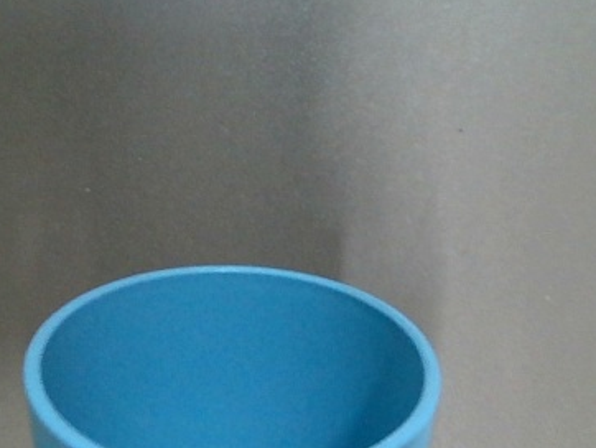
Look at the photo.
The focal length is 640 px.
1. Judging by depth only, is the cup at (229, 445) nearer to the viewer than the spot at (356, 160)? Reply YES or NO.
YES
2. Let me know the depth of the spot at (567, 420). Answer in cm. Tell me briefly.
The spot at (567, 420) lies at roughly 19.2 cm from the camera.
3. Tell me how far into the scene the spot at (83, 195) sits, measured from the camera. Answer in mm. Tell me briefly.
The spot at (83, 195) is at a depth of 190 mm.
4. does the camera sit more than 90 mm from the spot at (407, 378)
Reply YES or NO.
YES
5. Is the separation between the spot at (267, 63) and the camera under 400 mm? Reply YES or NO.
YES
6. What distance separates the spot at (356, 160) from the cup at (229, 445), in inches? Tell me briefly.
The spot at (356, 160) and the cup at (229, 445) are 3.6 in apart.
